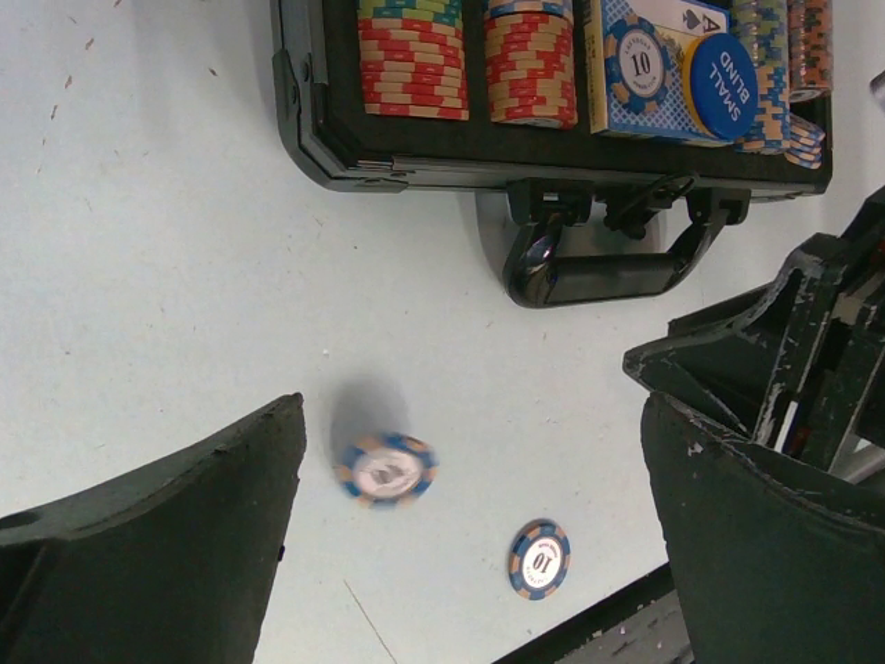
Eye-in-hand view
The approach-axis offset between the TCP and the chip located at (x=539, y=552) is 32 millimetres.
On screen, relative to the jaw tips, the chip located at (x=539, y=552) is lower.
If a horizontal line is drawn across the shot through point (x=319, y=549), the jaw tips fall above it.
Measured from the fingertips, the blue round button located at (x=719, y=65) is 225 millimetres away.
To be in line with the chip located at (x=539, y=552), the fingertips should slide 35 millimetres to the right.
